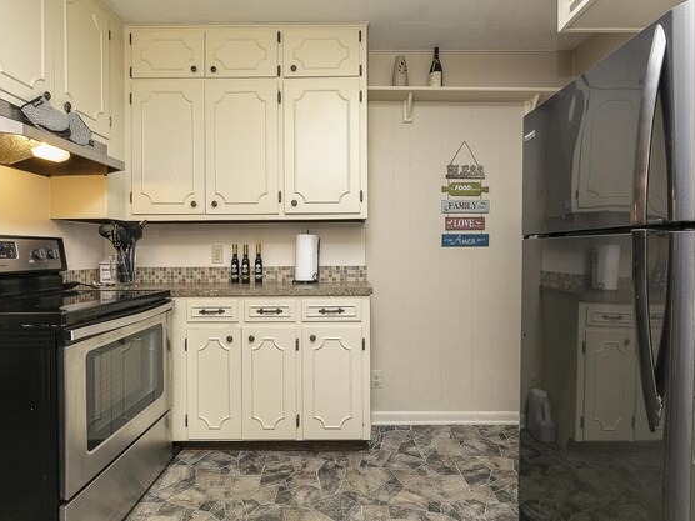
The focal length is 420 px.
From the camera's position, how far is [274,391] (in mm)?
2291

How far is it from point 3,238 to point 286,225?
1495 mm

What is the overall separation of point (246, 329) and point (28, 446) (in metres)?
1.10

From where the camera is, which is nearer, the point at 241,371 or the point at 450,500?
the point at 450,500

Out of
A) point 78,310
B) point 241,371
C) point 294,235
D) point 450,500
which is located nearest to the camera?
point 78,310

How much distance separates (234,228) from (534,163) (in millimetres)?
1874

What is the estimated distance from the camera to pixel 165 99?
245 cm

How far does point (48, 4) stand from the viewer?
5.81ft

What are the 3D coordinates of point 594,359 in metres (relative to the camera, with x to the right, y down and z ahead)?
(0.69, 0.28, 1.21)

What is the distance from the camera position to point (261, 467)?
7.15 ft

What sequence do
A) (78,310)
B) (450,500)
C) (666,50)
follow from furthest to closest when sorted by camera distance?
(450,500), (78,310), (666,50)

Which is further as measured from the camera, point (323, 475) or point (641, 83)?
point (323, 475)

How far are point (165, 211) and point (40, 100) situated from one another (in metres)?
0.92

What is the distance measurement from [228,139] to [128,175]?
2.08 feet

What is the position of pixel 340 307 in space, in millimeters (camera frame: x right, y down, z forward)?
(-41, 260, 2309)

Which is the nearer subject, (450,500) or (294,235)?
(450,500)

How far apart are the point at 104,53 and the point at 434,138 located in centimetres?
202

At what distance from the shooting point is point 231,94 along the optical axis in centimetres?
246

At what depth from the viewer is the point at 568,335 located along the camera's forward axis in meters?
1.34

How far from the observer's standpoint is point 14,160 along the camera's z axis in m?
1.79

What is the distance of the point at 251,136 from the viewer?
8.11 feet

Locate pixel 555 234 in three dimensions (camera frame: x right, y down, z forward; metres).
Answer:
(0.68, -0.09, 1.42)

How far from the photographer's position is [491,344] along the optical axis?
2903mm
